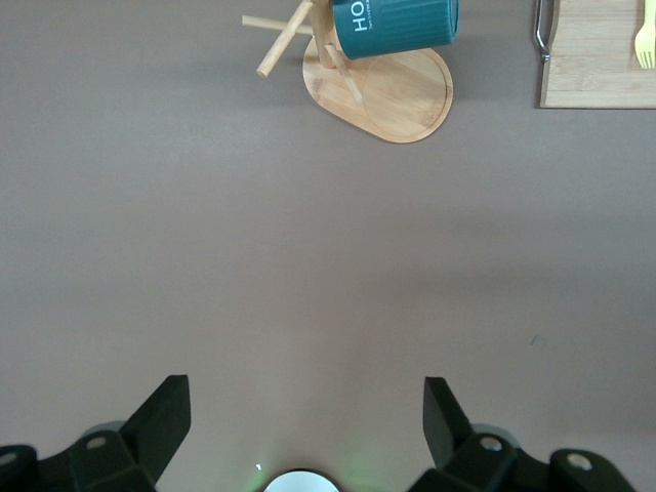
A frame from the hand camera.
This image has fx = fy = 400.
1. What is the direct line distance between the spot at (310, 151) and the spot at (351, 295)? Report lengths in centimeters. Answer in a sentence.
The vector from the spot at (310, 151) to the spot at (351, 295) has a length of 23.3 centimeters.
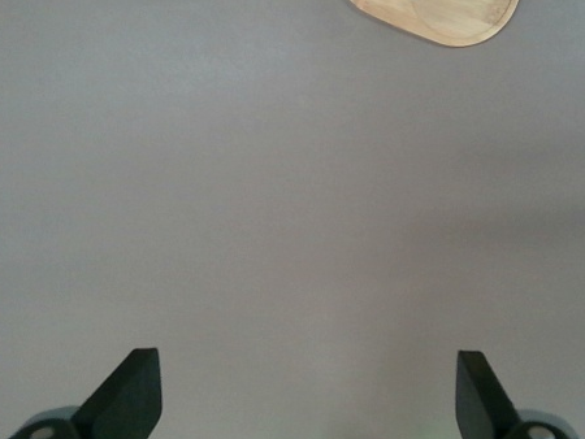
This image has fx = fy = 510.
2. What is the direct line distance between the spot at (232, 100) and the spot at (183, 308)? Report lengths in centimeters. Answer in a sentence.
The vector from the spot at (232, 100) to the spot at (183, 308) has a length of 29.2 centimeters.
